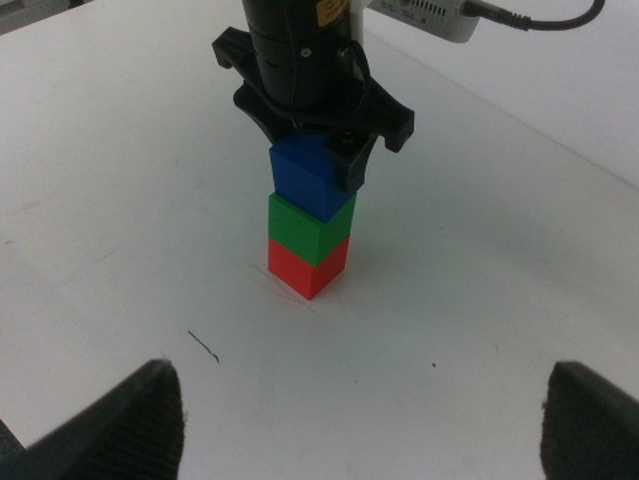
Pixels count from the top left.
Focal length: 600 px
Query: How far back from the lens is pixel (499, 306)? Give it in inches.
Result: 21.3 in
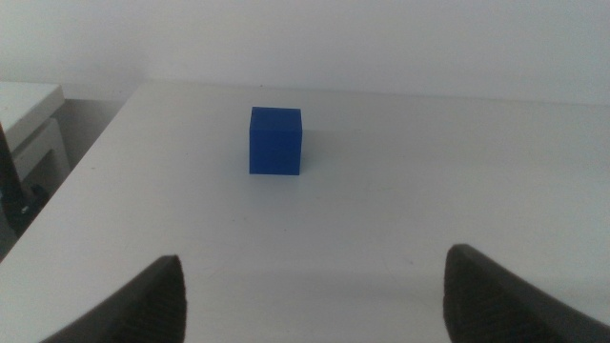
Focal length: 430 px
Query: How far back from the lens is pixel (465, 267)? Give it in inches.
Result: 4.1 in
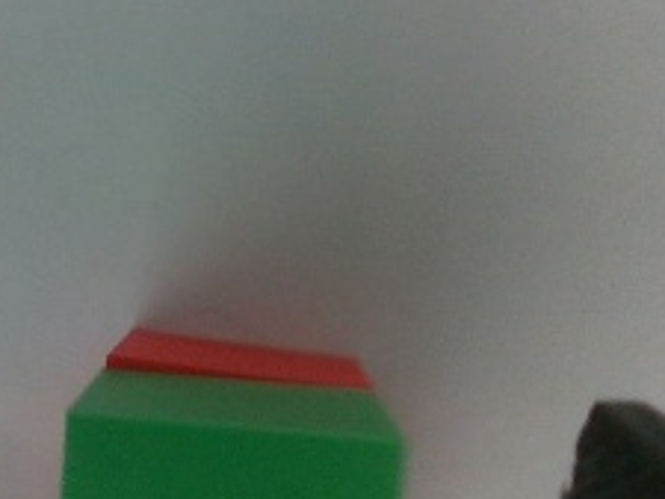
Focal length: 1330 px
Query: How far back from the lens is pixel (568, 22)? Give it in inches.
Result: 12.0 in
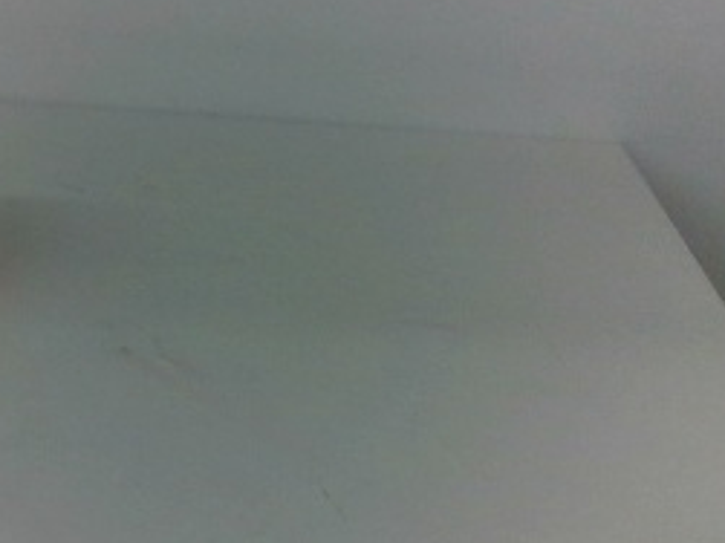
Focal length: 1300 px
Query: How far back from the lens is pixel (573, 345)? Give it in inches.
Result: 19.7 in
